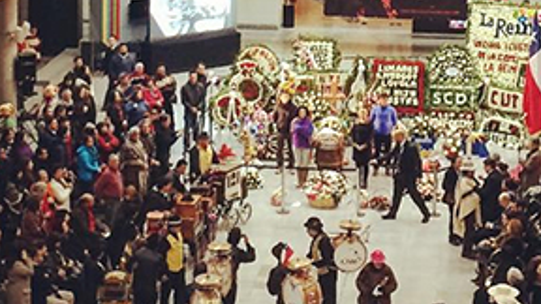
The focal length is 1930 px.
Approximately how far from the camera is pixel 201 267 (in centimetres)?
2174

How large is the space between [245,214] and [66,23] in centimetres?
1634

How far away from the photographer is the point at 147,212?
22788mm

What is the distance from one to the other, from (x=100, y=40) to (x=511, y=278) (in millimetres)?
19789

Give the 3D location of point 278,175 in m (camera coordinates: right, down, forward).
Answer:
(0.13, 0.37, 30.10)

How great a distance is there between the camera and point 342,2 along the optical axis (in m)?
37.2

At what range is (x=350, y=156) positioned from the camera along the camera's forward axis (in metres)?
31.3

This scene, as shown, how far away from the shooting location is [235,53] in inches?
1519

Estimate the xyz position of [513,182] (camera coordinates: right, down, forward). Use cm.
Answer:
(315, 40, 2492)

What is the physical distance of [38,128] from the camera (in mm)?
26570

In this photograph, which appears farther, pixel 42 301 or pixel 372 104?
pixel 372 104

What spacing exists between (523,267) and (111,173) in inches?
232

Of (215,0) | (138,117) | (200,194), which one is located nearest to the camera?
(200,194)

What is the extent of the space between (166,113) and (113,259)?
7903 millimetres

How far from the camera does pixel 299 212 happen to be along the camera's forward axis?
28159mm

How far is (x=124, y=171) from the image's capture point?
1012 inches

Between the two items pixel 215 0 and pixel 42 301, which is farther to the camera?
pixel 215 0

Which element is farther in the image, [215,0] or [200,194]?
[215,0]

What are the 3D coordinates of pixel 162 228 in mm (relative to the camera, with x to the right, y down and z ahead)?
(-1179, 831, 21108)

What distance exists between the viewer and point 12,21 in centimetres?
3304

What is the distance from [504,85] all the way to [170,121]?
6.22 metres

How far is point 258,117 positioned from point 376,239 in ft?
13.7

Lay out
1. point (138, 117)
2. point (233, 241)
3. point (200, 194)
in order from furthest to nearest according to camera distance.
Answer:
point (138, 117) → point (200, 194) → point (233, 241)
